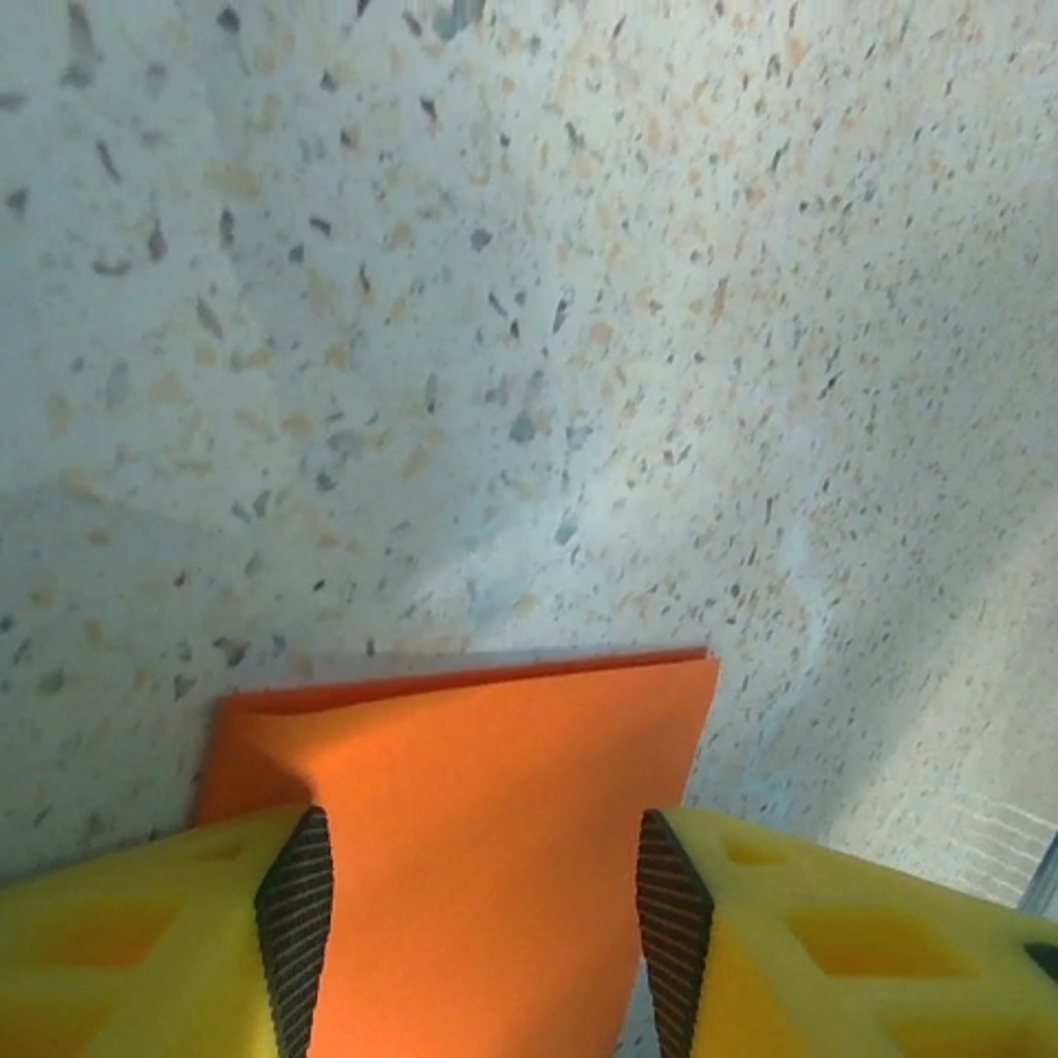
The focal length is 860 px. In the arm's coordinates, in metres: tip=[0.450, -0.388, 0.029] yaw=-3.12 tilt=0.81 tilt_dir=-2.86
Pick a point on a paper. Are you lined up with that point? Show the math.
Paper: at (472, 794)
Going straight down, the gripper lands at: (398, 789)
Gap right in the image ≈ 0.013 m
Gap up in the image ≈ -0.006 m
Image right, in the arm's axes = (cos(yaw), sin(yaw)) = (cos(-3.12), sin(-3.12)) = (-1.000, -0.022)
Image up, in the arm's axes = (-sin(yaw), cos(yaw)) = (0.022, -1.000)
Move = gap right × image right + gap up × image up = 0.013 × (-1.000, -0.022) + (-0.006) × (0.022, -1.000) = (-0.013, 0.006) m
Target = tip + move = (0.450, -0.388) + (-0.013, 0.006) = (0.437, -0.382) m
Distance to move = √((-0.013)² + 0.006²) = 0.014 m
Lined up (within 0.02 m)? 0.014 < 0.02, so yes
